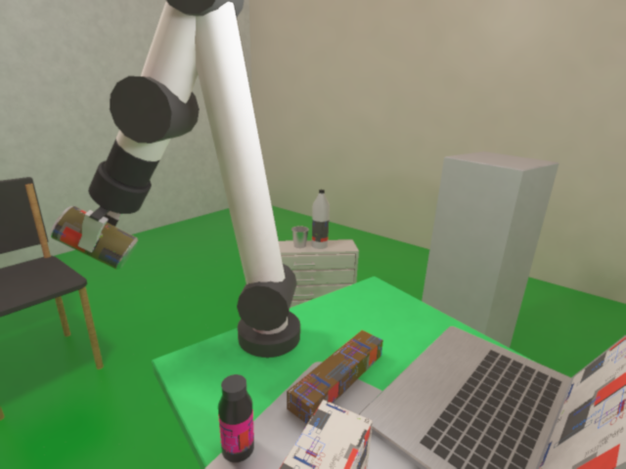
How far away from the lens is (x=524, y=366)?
62.0 centimetres

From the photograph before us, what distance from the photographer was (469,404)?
21.34 inches

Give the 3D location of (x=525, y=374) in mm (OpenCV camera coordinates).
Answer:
(349, 230, 603)

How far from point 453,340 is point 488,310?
0.957 m

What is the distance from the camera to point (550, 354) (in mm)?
1922

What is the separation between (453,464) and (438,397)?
0.360 feet

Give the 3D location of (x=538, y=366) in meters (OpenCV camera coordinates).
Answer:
(0.382, 0.224, 0.622)

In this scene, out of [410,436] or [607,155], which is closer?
[410,436]

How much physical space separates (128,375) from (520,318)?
2.183 metres

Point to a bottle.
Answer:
(236, 419)

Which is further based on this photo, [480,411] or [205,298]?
[205,298]

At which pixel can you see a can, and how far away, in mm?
(108, 243), 632 mm

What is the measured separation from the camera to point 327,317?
76.6cm

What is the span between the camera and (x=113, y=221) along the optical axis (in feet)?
2.216

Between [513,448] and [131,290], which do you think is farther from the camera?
[131,290]

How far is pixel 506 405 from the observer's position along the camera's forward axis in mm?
542

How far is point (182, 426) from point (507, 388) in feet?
1.617

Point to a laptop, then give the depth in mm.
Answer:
(503, 409), 534 mm

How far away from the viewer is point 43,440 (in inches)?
54.25

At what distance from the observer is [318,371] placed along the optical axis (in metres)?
0.564

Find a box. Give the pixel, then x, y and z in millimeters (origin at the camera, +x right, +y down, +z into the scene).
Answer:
(334, 375), at (32, 214, 557)
